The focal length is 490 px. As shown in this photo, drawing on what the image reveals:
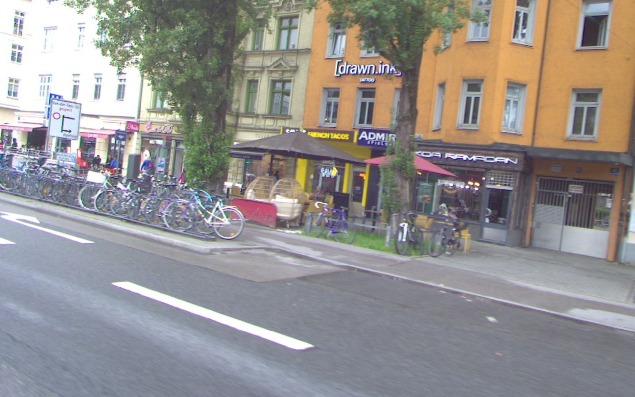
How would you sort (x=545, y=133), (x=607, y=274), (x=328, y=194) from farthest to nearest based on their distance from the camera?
1. (x=328, y=194)
2. (x=545, y=133)
3. (x=607, y=274)

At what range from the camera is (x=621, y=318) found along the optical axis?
771 centimetres

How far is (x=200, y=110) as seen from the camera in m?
18.0

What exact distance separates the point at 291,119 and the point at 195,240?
52.3 feet

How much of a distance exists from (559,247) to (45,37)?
134 feet

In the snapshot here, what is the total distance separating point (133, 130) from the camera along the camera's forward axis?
32689 mm

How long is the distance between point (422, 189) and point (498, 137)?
3636 millimetres

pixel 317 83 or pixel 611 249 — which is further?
pixel 317 83

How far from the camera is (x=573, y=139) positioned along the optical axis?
17.7 m

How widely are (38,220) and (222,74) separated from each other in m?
8.83

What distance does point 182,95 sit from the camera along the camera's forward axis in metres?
17.1

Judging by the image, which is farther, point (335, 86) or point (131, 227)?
point (335, 86)

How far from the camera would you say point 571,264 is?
47.5 feet

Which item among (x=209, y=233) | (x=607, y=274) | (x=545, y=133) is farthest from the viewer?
(x=545, y=133)

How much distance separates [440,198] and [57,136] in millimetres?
16710

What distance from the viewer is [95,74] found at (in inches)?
1441

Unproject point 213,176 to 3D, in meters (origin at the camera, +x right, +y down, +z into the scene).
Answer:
(-3.76, -0.76, 18.24)

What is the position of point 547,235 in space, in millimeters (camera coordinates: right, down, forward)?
(8954, 1377, 18434)

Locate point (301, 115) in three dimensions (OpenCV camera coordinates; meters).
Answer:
(-0.81, -4.11, 25.36)

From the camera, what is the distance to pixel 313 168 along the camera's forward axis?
2544 centimetres

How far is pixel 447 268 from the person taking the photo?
35.3 ft

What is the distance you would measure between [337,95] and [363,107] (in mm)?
3204

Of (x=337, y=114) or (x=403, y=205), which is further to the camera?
(x=337, y=114)
